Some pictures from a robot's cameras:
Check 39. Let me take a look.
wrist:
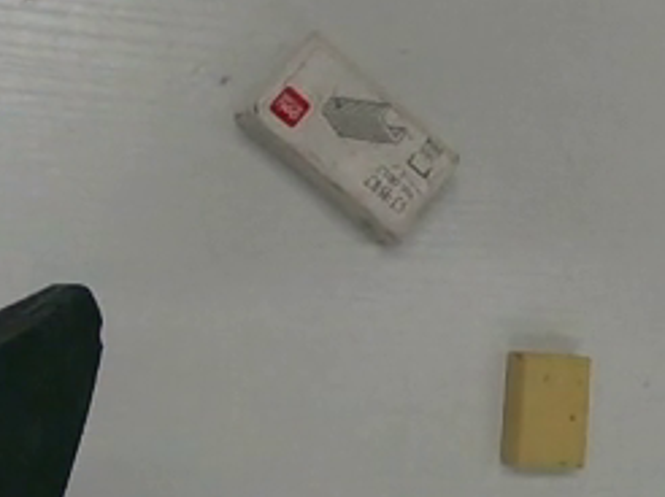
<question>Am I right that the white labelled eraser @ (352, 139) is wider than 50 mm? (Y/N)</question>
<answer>N</answer>
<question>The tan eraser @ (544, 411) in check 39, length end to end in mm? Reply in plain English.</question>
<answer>That's around 35 mm.</answer>
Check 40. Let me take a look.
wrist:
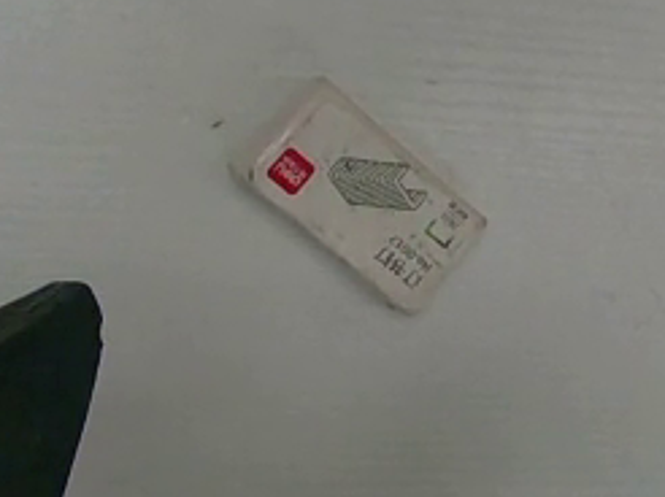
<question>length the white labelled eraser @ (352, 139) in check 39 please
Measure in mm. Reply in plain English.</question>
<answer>My estimate is 54 mm.</answer>
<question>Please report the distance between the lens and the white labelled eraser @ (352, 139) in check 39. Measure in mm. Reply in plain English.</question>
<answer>It's roughly 284 mm from the lens.</answer>
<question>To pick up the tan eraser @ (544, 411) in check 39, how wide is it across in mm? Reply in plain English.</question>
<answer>Just about 24 mm.</answer>
